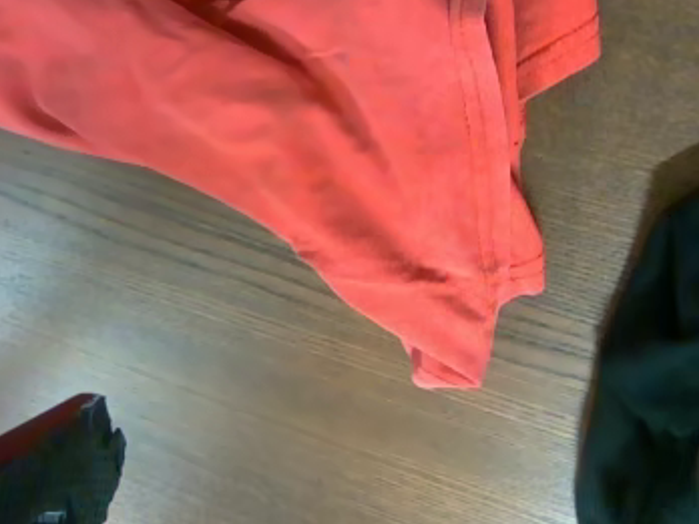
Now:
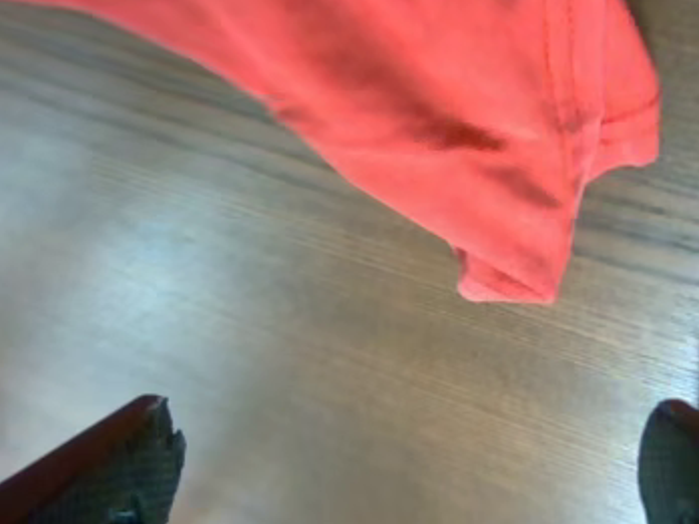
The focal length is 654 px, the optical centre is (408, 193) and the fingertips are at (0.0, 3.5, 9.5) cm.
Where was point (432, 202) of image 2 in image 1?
[400, 316]
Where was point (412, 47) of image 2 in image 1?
[393, 217]
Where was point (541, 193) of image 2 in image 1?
[471, 312]
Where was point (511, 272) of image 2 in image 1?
[452, 365]
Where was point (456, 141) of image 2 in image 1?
[418, 277]
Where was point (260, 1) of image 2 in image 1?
[294, 184]
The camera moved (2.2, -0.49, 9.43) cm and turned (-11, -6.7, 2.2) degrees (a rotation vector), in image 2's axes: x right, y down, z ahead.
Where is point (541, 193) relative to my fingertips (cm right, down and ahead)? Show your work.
In image 1: (471, 312)
Lens distortion: small
Without the rotation = (471, 312) rotated by (11, 6.7, -2.2) degrees = (550, 182)
Shift in y = 182 - 193 = -11 px
Pixels from centre = 182 - 193 = -11 px
Depth = (focal length · move down - pixels from centre · move ahead) / shift = (654 · (-0.49) - (-11) · 9.43) / (-11) = (-320.46 - (-103.73)) / (-11) = -216.73 / (-11) = 19.7 cm
Right of the camera = (x - centre x) · depth / focal length = (541 - 408) · 19.7 / 654 = 4.0 cm
Down from the camera = (y - centre y) · depth / focal length = (193 - 193) · 19.7 / 654 = 0.0 cm
From the fingertips = (right, down, depth) - fingertips = (4.0, 0.0, 19.7) - (0.0, 3.5, 9.5) = (4.0, -3.5, 10.2) cm
Between the fingers? no
